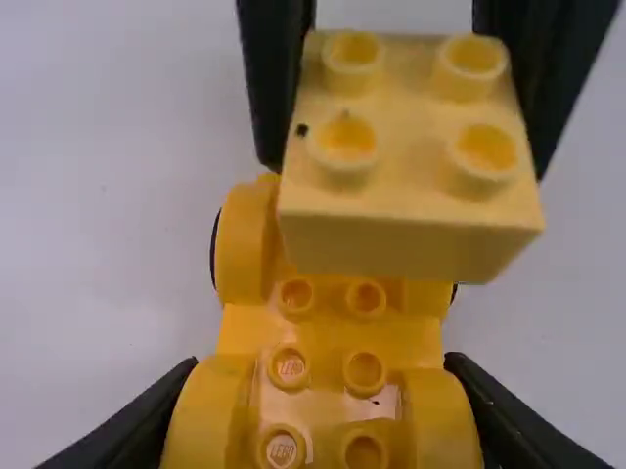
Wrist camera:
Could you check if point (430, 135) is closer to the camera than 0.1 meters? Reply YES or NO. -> YES
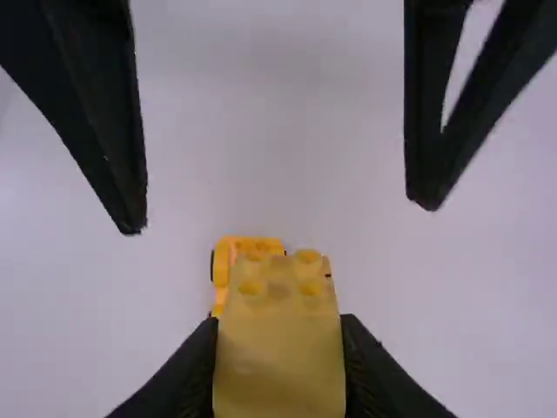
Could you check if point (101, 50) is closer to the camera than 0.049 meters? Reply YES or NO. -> NO
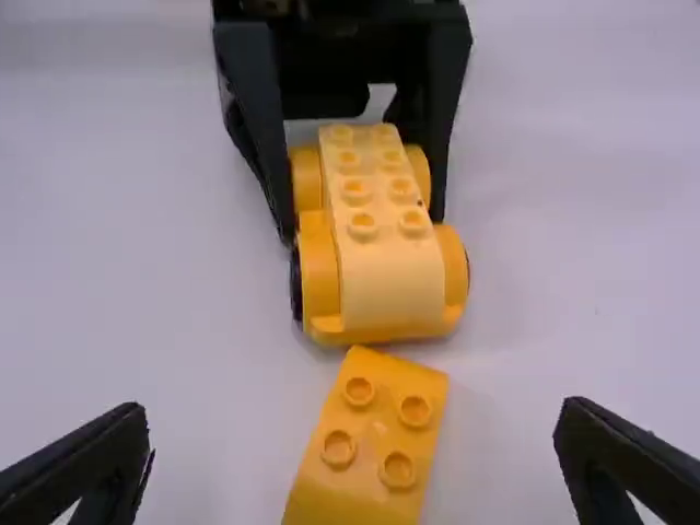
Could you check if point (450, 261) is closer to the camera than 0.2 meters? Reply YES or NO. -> YES
